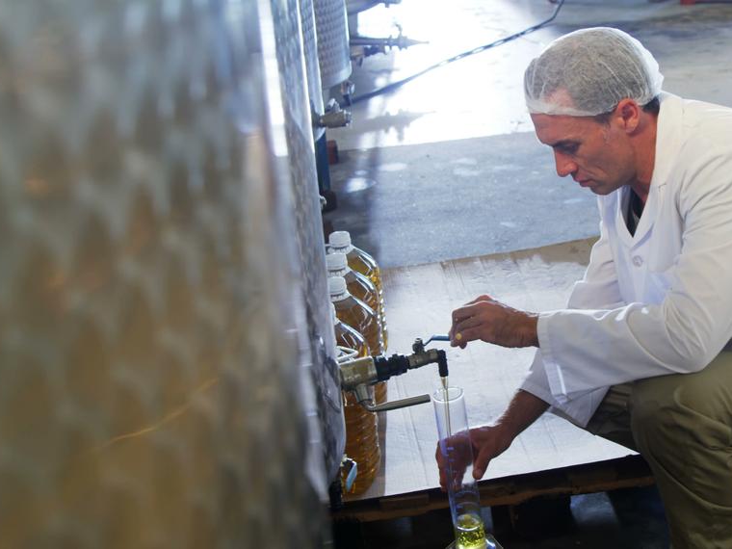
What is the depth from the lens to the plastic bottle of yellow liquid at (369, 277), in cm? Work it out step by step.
Edge pixels: (329, 233), (387, 339)
Real size across the line of sight: about 34.8 cm
Size in the image = sqrt((387 - 329)^2 + (339 - 233)^2) = 121 px
Focal length: about 1010 px
Depth = focal length * real size / size in the image = 1010 * 34.8 / 121 = 290.5 cm
